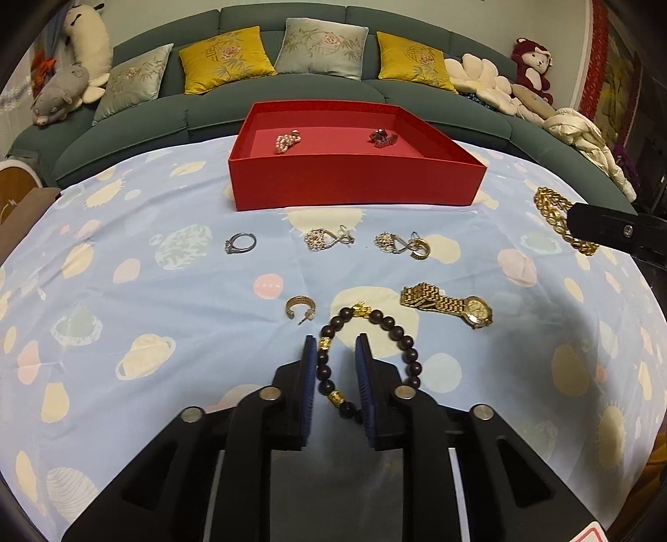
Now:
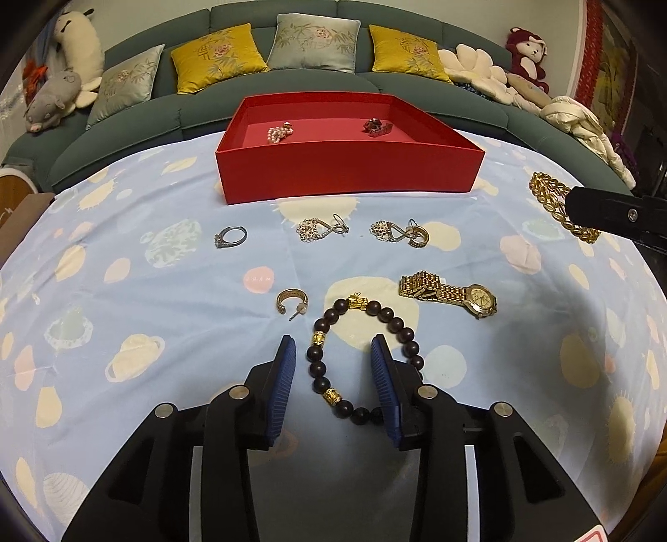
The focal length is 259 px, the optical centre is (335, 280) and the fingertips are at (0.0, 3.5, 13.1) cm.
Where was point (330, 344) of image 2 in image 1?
[335, 350]
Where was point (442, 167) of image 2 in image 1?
[445, 182]
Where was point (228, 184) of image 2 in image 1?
[239, 191]
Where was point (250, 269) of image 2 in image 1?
[260, 275]
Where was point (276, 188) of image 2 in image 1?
[285, 197]
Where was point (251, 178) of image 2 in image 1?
[261, 186]
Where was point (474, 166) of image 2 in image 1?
[476, 180]
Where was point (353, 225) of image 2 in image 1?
[358, 236]
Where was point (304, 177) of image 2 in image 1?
[313, 188]
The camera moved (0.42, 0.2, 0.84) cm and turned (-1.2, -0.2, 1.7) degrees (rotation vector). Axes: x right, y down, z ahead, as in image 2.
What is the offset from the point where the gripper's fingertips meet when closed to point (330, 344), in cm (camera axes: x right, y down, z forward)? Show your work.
Match in image 1: (335, 350)
Lens distortion: small
With the camera's turn undone = (335, 350) rotated by (1.2, 0.2, -1.7) degrees = (338, 344)
Disparity in x = 338 - 330 = 8 px, too small to triangulate
Estimated depth ≈ 12.7 cm
Right of the camera = (x - centre x) · depth / focal length = (330 - 335) · 12.7 / 259 = -0.2 cm
Down from the camera = (y - centre y) · depth / focal length = (344 - 280) · 12.7 / 259 = 3.1 cm
From the fingertips = (right, down, depth) - fingertips = (-0.2, 3.1, 12.7) - (0.0, 3.5, 13.1) = (-0.2, -0.4, -0.4) cm
Would the fingertips close on that exact spot? yes
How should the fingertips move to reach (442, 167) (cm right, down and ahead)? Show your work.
Match in image 1: (445, 182)
Lens distortion: too large to triangulate
Estimated depth ≈ 20.4 cm
Right of the camera ≈ 9.8 cm
Down from the camera ≈ -10.2 cm
From the fingertips = (right, down, depth) - fingertips = (9.8, -10.2, 20.4) - (0.0, 3.5, 13.1) = (9.8, -13.7, 7.3) cm
Would the fingertips close on that exact spot? no
